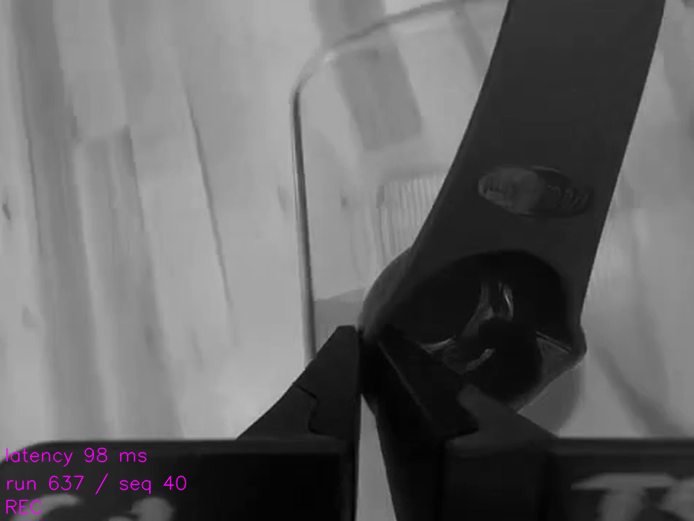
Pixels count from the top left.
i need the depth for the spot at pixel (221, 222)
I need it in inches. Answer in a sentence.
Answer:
I'd estimate 10.8 inches.
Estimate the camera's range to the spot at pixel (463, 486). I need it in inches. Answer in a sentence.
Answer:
The depth is 2.1 inches.
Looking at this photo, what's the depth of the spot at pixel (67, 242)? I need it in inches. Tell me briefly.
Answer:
Maybe 11.5 inches.
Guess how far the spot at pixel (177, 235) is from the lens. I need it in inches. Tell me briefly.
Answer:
11.0 inches from the camera.
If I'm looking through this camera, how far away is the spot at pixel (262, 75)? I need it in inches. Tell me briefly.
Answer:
11.3 inches or so.
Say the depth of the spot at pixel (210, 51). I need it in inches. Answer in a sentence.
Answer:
It's about 11.7 inches away.
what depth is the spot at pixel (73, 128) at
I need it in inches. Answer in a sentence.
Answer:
The spot at pixel (73, 128) sits about 12.1 inches away.
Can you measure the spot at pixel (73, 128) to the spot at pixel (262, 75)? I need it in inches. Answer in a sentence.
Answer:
I'd say 5.4 inches.
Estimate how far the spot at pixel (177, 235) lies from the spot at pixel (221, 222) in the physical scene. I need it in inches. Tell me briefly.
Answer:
~1.2 inches
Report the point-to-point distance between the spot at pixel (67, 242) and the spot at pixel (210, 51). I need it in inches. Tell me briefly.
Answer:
approx 6.1 inches
